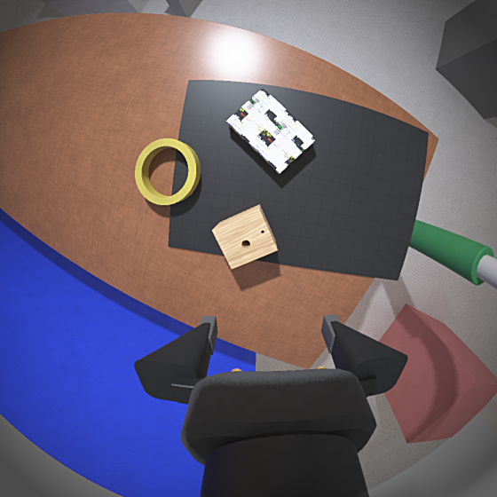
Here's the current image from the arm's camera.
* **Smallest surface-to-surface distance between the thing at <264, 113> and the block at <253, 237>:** 53 millimetres
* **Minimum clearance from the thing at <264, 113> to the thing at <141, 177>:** 64 millimetres
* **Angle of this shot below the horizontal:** 73°
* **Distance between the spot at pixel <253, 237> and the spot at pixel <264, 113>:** 170 millimetres
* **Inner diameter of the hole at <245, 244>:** 11 millimetres
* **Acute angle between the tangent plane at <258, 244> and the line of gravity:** 90°
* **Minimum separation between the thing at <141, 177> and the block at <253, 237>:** 62 millimetres
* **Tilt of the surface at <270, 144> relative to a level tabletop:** 0°
